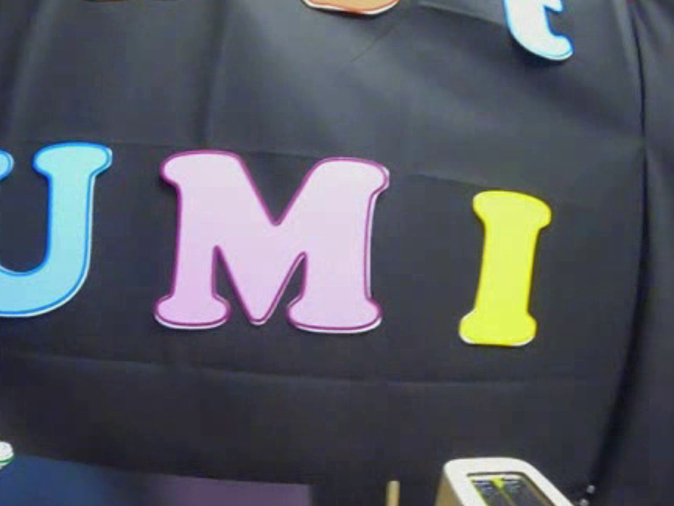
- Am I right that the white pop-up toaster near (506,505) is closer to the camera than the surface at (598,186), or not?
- yes
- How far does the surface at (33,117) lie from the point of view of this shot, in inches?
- approx. 29.8 in
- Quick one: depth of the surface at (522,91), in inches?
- approx. 37.7 in
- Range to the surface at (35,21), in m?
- approx. 0.758 m
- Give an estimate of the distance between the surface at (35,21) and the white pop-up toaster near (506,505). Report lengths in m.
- approx. 1.168 m
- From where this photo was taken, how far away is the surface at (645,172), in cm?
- approx. 101.9 cm
